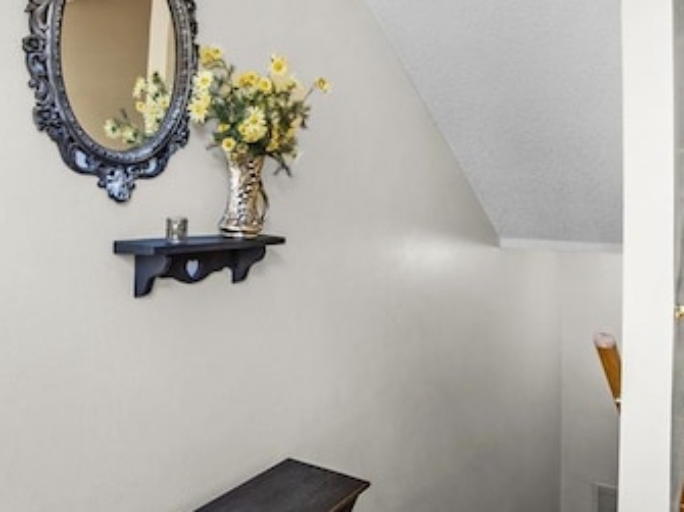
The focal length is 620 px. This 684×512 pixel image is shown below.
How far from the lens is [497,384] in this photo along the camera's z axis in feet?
11.6

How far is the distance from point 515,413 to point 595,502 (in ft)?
3.94

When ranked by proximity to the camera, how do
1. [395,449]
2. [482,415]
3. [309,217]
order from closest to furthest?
1. [309,217]
2. [395,449]
3. [482,415]

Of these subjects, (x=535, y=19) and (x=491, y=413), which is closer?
(x=535, y=19)

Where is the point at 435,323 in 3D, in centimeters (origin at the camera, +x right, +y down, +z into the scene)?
(43, 30, 291)

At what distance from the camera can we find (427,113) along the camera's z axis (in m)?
2.70

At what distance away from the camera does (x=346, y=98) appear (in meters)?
2.21

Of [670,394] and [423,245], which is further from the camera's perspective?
[423,245]

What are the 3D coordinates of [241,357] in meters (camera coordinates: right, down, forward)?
(-0.29, 0.29, 1.88)

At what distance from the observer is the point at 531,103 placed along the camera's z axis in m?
2.49

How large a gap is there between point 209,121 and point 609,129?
5.37 ft

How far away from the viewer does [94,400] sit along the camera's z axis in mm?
1498

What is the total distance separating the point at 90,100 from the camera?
140 cm

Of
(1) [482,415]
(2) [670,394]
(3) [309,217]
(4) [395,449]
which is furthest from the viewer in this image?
(1) [482,415]

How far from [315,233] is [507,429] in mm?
2165

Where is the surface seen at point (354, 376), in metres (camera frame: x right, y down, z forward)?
(0.05, 0.44, 2.39)

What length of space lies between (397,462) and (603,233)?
1.47 metres

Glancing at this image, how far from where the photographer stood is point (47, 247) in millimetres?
1367

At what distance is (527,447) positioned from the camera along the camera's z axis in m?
3.99

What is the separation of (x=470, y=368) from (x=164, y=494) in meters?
1.91

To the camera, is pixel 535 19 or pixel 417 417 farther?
pixel 417 417

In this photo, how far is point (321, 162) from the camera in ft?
6.93

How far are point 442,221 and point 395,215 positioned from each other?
1.37 ft
